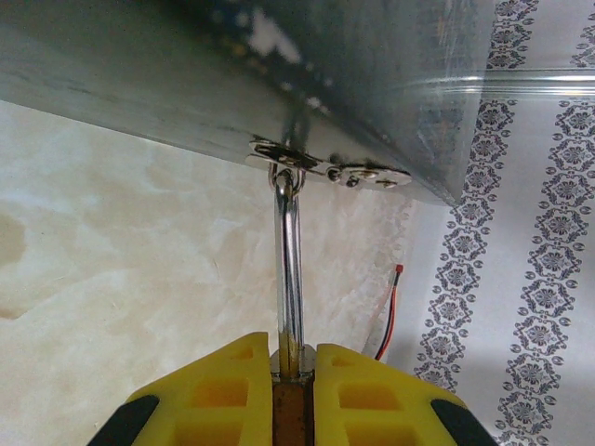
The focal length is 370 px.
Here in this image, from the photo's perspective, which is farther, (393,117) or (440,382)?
(440,382)

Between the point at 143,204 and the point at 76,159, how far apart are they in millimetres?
26

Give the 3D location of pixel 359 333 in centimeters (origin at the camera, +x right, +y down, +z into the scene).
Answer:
(7.4, 11.7, 39.9)

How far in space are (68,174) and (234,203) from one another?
0.245 feet

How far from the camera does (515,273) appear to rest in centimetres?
59.6

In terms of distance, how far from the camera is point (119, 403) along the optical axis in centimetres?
12.7

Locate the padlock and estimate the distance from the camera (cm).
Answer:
[289, 401], 7.3 cm

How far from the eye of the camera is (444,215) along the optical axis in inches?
26.06

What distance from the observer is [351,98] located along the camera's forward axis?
4.8cm

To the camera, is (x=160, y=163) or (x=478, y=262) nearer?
(x=160, y=163)

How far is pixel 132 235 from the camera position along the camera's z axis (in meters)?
0.119

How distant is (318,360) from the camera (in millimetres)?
79

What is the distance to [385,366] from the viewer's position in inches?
3.01

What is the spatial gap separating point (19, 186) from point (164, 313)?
0.224ft

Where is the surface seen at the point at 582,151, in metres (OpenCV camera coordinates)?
(0.476, -0.121, 0.591)

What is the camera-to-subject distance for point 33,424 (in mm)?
102

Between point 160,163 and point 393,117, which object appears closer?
point 393,117

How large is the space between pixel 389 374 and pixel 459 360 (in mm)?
623
